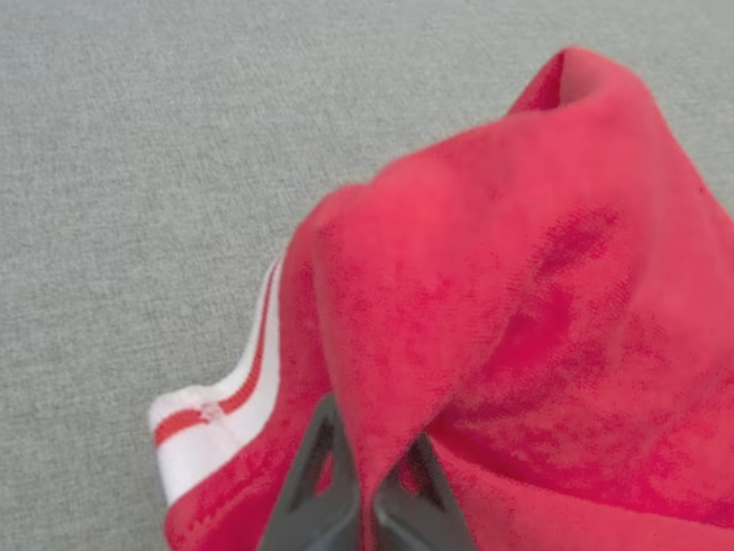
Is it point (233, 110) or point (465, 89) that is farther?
point (465, 89)

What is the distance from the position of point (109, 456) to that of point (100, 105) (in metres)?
0.142

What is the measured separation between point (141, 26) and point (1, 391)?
18.0 centimetres

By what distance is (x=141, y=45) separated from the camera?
0.278 meters

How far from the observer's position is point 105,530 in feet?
0.502

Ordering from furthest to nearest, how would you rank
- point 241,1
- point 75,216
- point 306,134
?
1. point 241,1
2. point 306,134
3. point 75,216

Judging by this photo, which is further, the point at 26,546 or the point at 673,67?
the point at 673,67

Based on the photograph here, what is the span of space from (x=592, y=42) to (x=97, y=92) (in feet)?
0.763

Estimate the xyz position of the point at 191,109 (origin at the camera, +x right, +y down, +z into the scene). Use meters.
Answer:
(-0.066, -0.062, 0.253)

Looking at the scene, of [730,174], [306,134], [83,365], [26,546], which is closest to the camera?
[26,546]

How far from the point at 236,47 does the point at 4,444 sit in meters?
0.190

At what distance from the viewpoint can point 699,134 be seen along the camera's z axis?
0.297 meters

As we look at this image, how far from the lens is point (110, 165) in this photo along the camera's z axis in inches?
8.98

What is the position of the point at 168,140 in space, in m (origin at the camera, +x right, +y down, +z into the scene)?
(-0.072, -0.048, 0.240)

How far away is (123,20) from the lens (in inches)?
11.43

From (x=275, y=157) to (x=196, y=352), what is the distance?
87 mm

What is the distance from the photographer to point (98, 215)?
8.41 inches

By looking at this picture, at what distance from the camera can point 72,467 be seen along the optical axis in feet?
0.529

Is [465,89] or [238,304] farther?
[465,89]

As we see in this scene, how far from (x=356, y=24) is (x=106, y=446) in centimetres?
22.7

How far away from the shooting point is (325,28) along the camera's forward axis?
1.005 feet

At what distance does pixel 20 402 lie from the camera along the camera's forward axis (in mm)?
170

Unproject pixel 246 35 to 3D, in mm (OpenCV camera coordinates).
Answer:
(-52, -103, 293)
